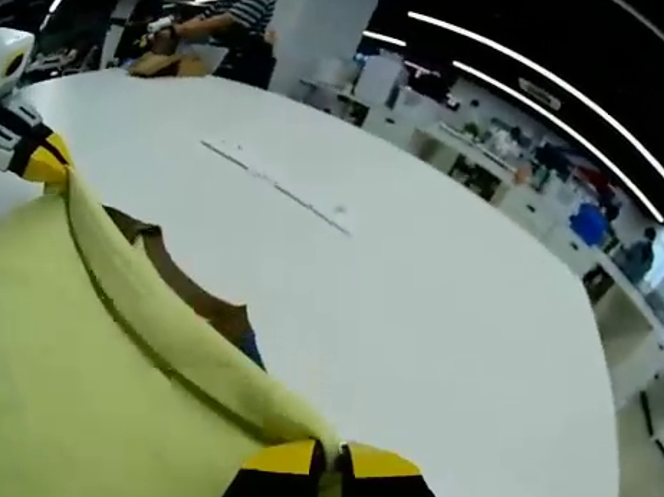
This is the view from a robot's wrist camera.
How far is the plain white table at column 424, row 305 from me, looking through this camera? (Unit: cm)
Roughly 27 cm

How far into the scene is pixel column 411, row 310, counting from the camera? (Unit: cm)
Roughly 26 cm

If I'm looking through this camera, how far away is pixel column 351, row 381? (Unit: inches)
Roughly 7 in

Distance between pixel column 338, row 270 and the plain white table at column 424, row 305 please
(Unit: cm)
Roughly 9 cm

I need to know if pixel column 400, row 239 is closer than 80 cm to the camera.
Yes

